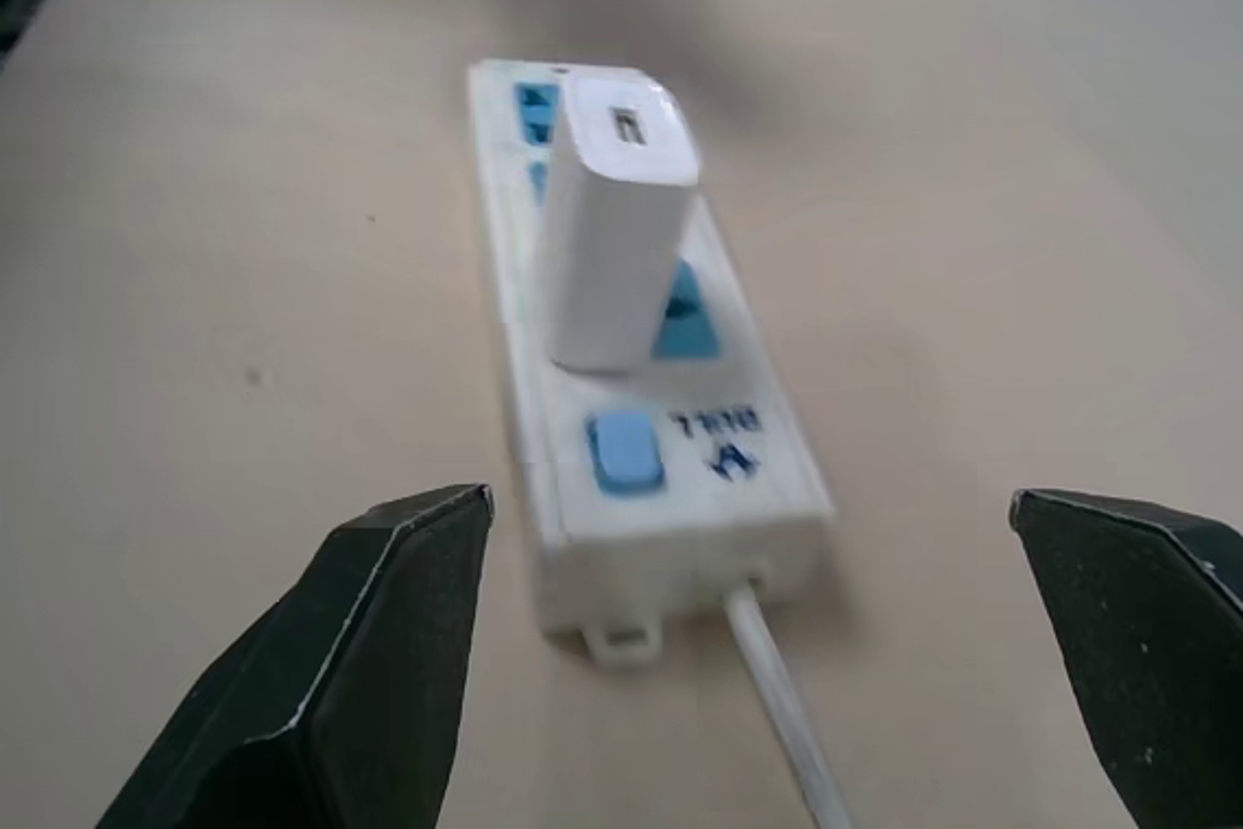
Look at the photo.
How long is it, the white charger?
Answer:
Around 6.2 cm long.
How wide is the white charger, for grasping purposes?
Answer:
Somewhere near 2.8 cm.
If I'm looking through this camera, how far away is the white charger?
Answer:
16.0 cm from the camera.
